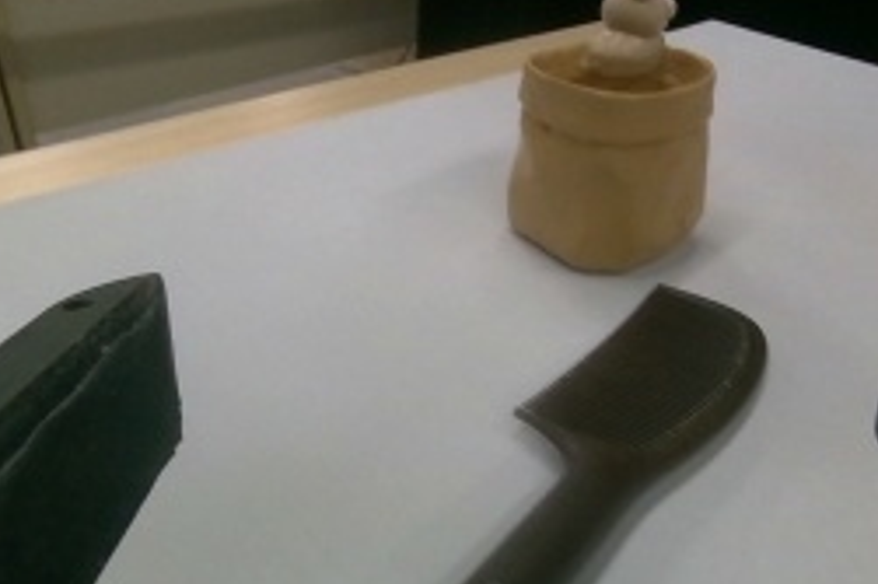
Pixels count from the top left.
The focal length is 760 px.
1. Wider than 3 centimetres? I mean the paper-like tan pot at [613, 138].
yes
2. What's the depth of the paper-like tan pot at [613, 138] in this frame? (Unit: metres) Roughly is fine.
Looks like 0.27 metres.
